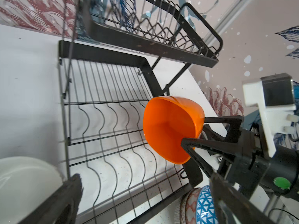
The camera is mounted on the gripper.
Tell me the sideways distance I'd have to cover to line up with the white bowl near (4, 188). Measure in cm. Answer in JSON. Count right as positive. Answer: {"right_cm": -18.8}
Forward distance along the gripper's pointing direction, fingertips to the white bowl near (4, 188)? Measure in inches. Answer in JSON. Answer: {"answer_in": 2.1}
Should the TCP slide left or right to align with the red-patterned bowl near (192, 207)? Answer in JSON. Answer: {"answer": "right"}
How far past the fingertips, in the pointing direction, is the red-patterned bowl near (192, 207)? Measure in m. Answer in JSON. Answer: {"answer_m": 0.078}
